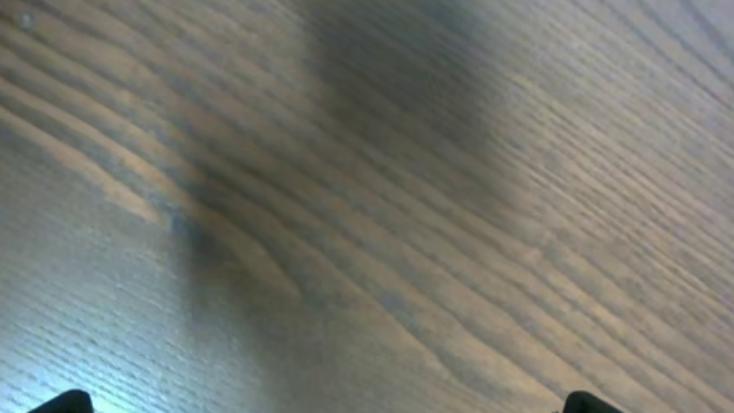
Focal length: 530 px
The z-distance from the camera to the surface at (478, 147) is 10 in.
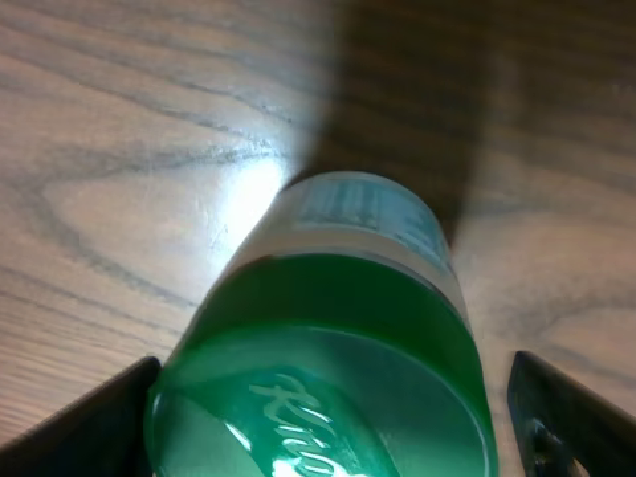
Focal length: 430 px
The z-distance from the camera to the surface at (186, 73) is 5 in.
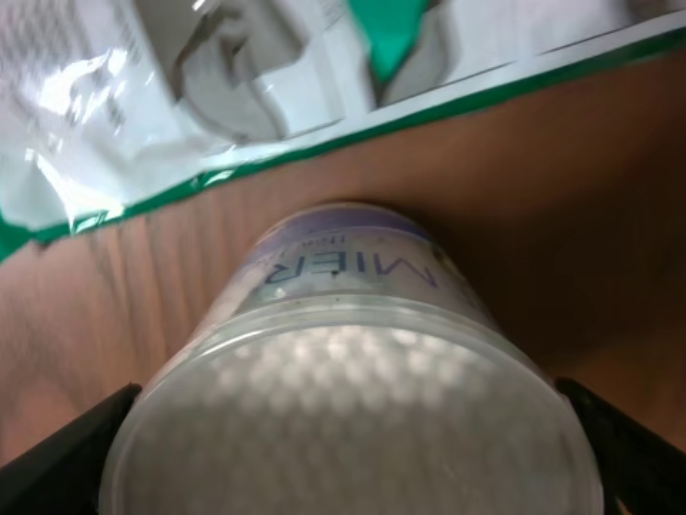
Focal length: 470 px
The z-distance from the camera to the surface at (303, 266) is 4 in.
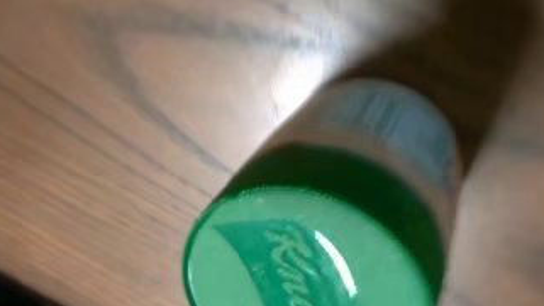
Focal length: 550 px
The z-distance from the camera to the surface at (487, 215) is 8 in.
